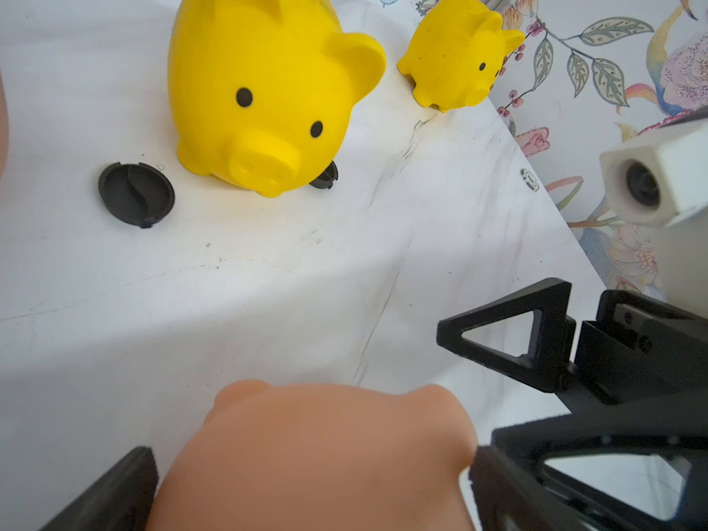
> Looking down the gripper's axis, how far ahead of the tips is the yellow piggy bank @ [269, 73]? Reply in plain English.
The along-axis distance from the fingertips to the yellow piggy bank @ [269, 73] works out to 10.1 cm.
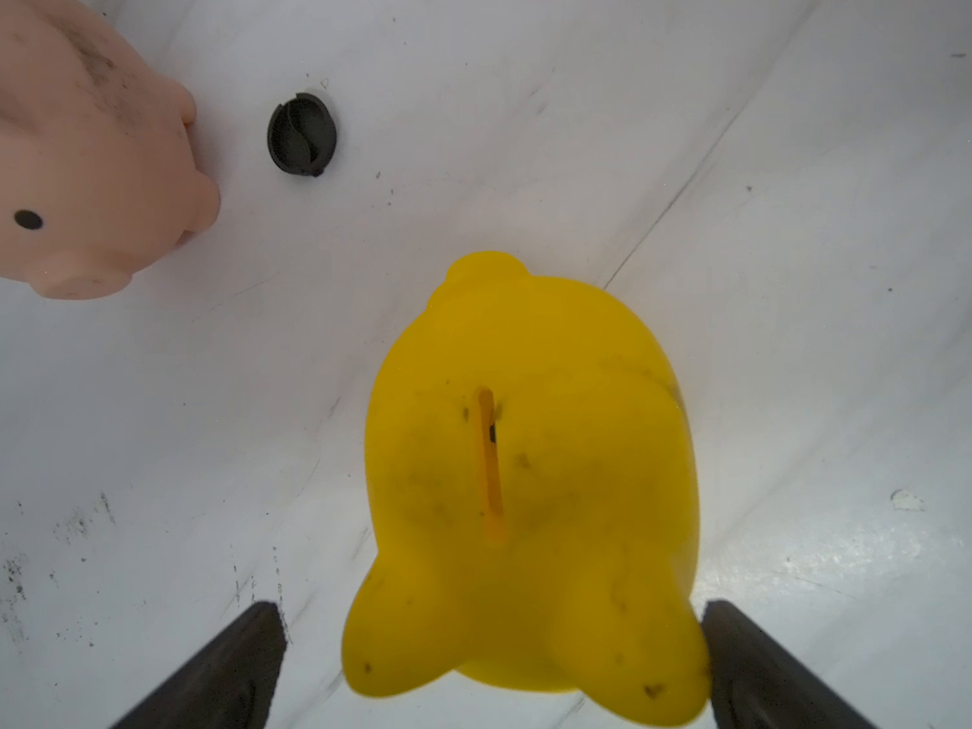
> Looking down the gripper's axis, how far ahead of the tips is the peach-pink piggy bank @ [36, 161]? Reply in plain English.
The along-axis distance from the fingertips to the peach-pink piggy bank @ [36, 161] works out to 10.7 cm.
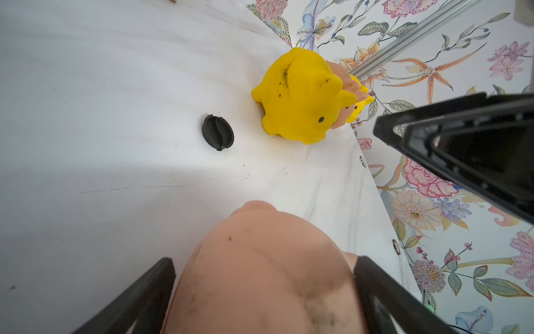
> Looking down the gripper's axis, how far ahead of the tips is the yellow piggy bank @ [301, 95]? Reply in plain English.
The along-axis distance from the fingertips to the yellow piggy bank @ [301, 95] works out to 15.7 cm.
